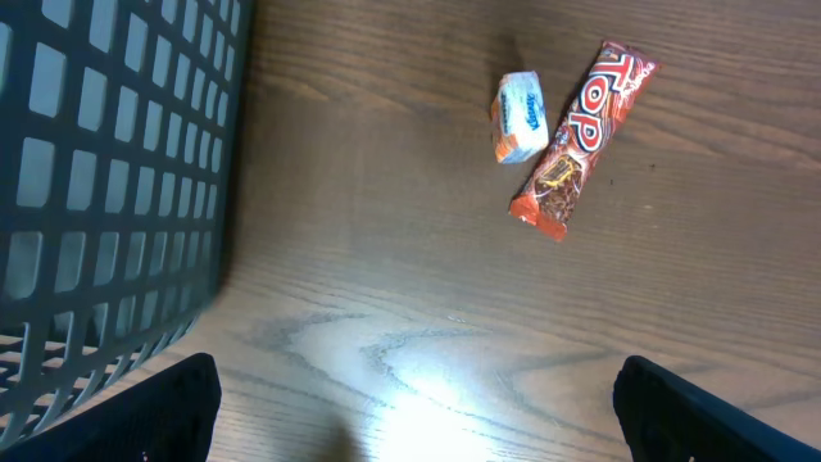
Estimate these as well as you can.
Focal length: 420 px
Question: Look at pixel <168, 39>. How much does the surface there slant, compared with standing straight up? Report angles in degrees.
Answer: 7 degrees

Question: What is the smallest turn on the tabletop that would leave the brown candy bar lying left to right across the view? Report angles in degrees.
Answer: 60 degrees

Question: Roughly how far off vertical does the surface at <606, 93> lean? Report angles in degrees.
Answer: 84 degrees

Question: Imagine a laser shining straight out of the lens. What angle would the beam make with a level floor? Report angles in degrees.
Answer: 87 degrees

